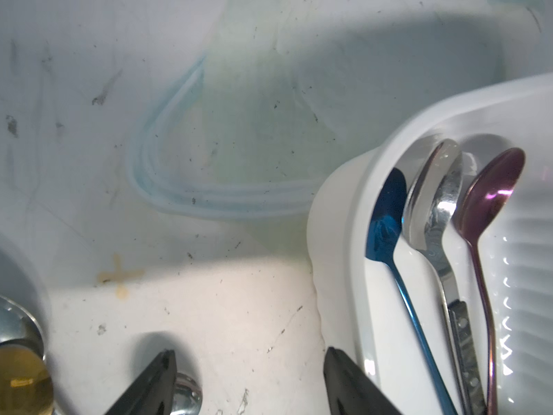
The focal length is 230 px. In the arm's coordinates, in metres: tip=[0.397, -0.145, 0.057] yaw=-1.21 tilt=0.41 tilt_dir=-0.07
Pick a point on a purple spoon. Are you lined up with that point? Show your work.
Purple spoon: pixel (491, 189)
Where the gripper would land: (238, 299)
Offset right in the picture: about 0.137 m
Offset up in the picture: about 0.060 m
Picture right, in the arm's axes = (cos(yaw), sin(yaw)) = (cos(-1.21), sin(-1.21)) = (0.353, -0.936)
Picture up, in the arm's axes = (-sin(yaw), cos(yaw)) = (0.936, 0.353)
Move = offset right * picture right + offset up * picture up = 0.137 * (0.353, -0.936) + 0.060 * (0.936, 0.353) = (0.105, -0.107) m
New position = tip + move = (0.397, -0.145) + (0.105, -0.107) = (0.502, -0.252) m
Length of the move = sqrt(0.105^2 + (-0.107)^2) = 0.150 m
Lined up (within 0.02 m)? 0.150 >= 0.02, so no
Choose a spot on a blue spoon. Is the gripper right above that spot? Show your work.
Blue spoon: pixel (385, 227)
Where the gripper would land: (238, 299)
Offset right in the picture: about 0.078 m
Offset up in the picture: about 0.041 m
Picture right, in the arm's axes = (cos(yaw), sin(yaw)) = (cos(-1.21), sin(-1.21)) = (0.353, -0.936)
Picture up, in the arm's axes = (-sin(yaw), cos(yaw)) = (0.936, 0.353)
Move = offset right * picture right + offset up * picture up = 0.078 * (0.353, -0.936) + 0.041 * (0.936, 0.353) = (0.066, -0.059) m
New position = tip + move = (0.397, -0.145) + (0.066, -0.059) = (0.463, -0.204) m
Length of the move = sqrt(0.066^2 + (-0.059)^2) = 0.089 m
Lined up (within 0.02 m)? 0.089 >= 0.02, so no
